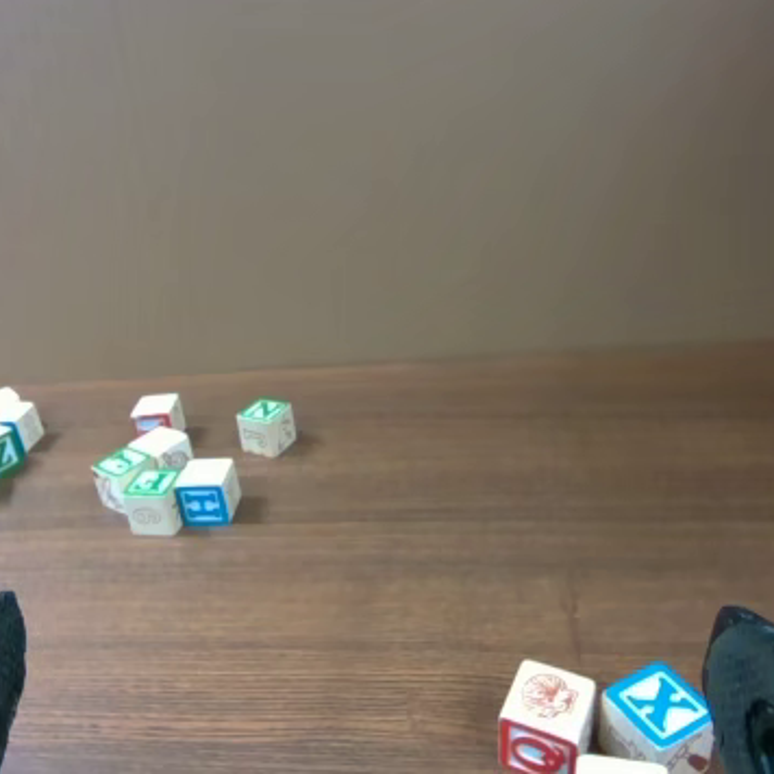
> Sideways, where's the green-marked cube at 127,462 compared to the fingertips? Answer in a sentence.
The lateral shift required before the jaws line up with the green-marked cube at 127,462 is 15.6 cm to the left.
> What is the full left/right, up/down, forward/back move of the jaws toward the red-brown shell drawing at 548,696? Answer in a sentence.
For the jaws to reach the red-brown shell drawing at 548,696, they need to travel 6.9 cm to the right, 15.0 cm down and 12.2 cm forward.
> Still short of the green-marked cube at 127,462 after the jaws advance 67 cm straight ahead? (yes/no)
No.
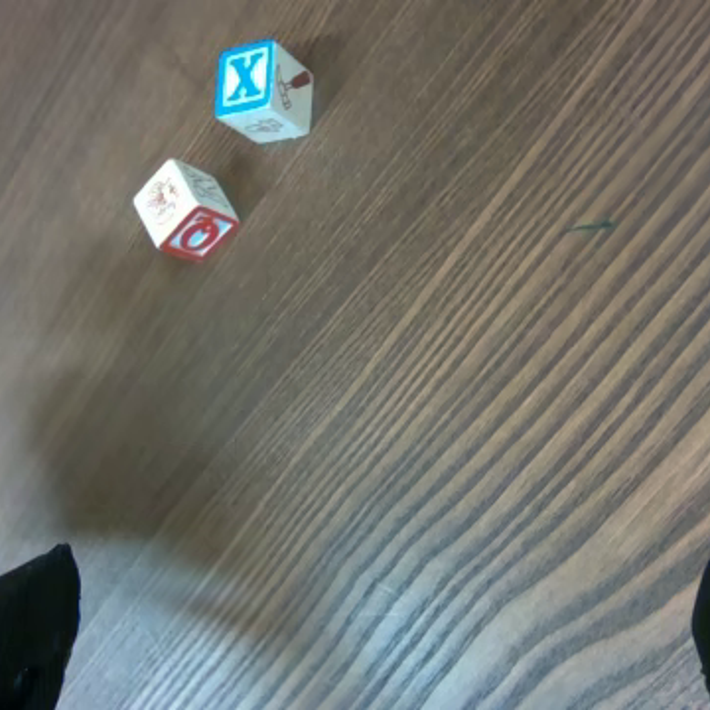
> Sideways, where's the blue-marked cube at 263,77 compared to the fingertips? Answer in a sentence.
The lateral shift required before the jaws line up with the blue-marked cube at 263,77 is 5.2 cm to the left.
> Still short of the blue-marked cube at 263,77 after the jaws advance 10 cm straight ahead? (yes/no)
Yes.
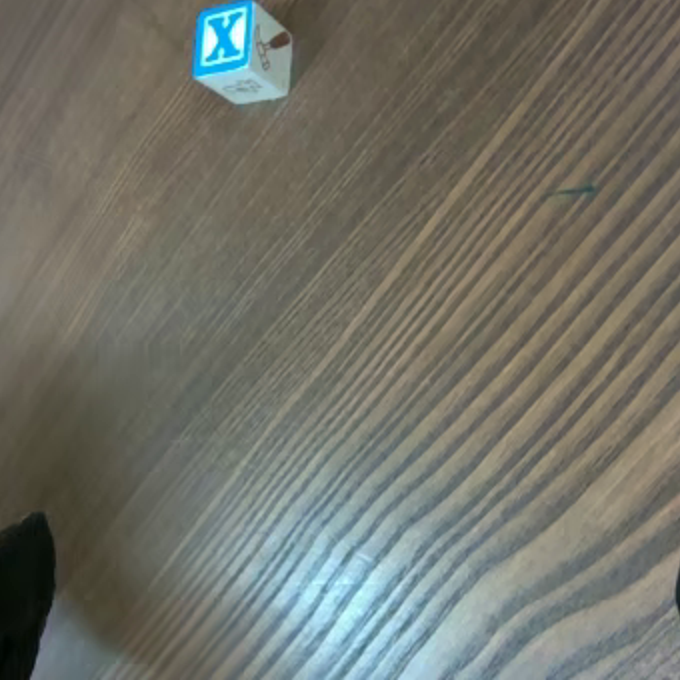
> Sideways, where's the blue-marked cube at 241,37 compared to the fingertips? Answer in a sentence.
The lateral shift required before the jaws line up with the blue-marked cube at 241,37 is 5.2 cm to the left.
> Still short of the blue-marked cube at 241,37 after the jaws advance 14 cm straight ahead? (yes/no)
Yes.
